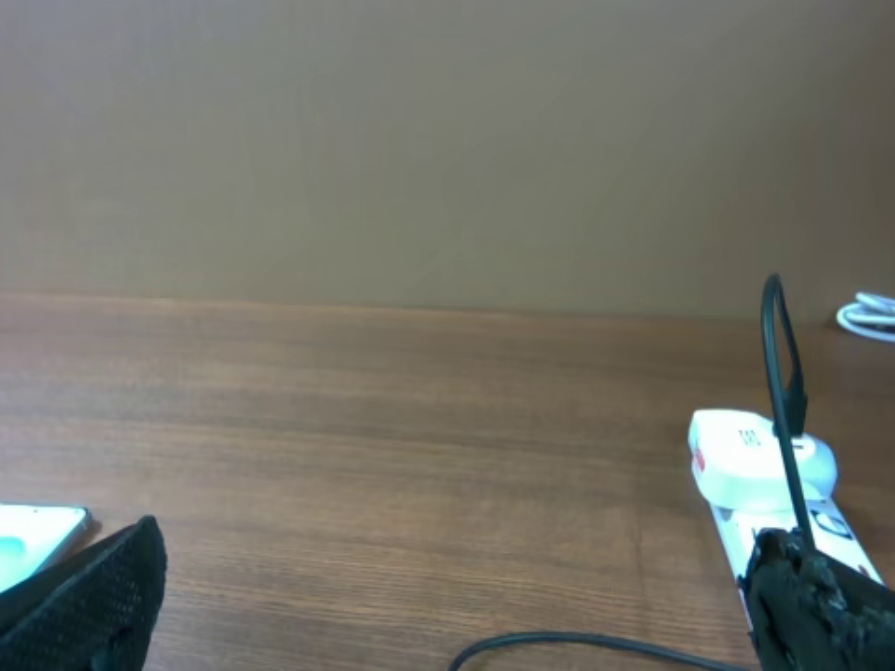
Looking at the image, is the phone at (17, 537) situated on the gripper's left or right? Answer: left
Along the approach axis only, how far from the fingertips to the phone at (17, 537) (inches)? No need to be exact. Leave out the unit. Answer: 7
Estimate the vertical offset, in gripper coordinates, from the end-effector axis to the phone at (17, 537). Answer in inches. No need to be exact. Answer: down 7
